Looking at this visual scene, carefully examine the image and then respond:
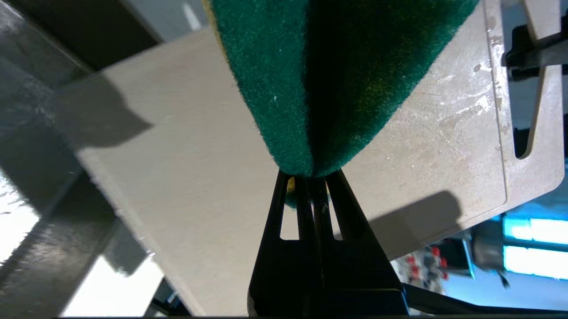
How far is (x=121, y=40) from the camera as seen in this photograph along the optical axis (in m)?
0.409

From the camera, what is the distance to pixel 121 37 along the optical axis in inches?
16.00

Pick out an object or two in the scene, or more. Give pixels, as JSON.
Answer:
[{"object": "board", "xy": [187, 146]}]
